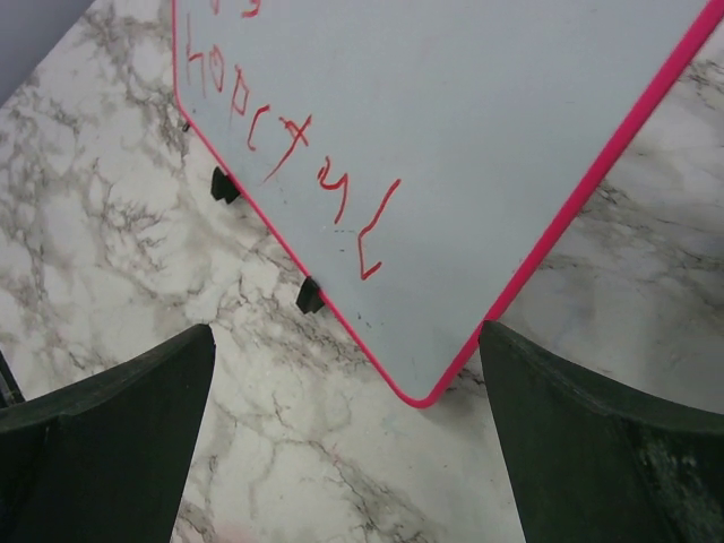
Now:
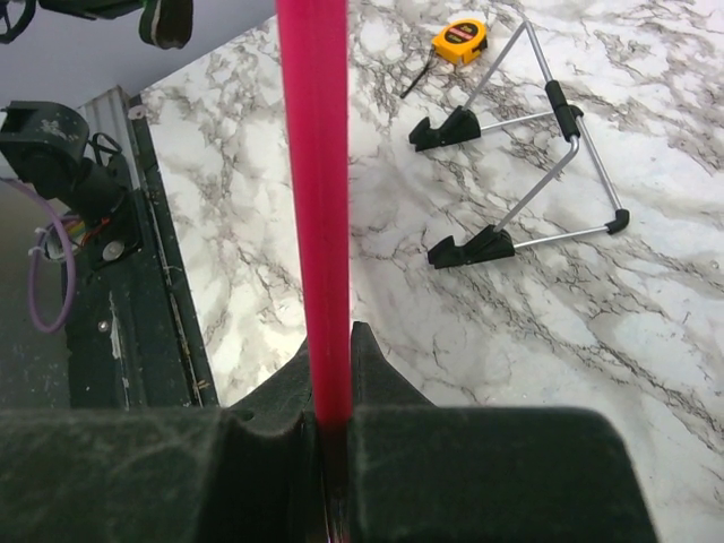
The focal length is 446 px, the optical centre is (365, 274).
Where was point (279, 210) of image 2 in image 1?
[99, 298]
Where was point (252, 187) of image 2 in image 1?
[67, 278]
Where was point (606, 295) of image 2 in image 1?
hidden
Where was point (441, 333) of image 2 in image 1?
[279, 388]
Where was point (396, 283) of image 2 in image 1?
[226, 346]
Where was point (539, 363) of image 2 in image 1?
[373, 393]
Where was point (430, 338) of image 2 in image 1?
[270, 398]
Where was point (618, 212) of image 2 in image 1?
hidden
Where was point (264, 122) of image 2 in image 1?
[60, 198]
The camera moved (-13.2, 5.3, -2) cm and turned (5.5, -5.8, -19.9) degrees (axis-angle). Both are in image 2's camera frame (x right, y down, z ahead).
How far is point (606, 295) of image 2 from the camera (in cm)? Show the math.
Same point in image 1: hidden, so can't triangulate
Depth ≈ 35.1 cm
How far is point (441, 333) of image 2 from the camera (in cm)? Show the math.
Same point in image 1: (279, 388)
Lens distortion: small
Corrected for the turn = (279, 388) rotated by (-5.5, 5.8, 19.9) degrees = (282, 402)
Parallax in x = 282 - 441 = -159 px
Pixels from centre = 282 - 365 = -83 px
Depth = (focal length · move right - pixels from centre · move ahead) / parallax = (446 · (-13.2) - (-83) · (-2)) / (-159) = (-5887.2 - 166) / (-159) = -6053.2 / (-159) = 38.1 cm
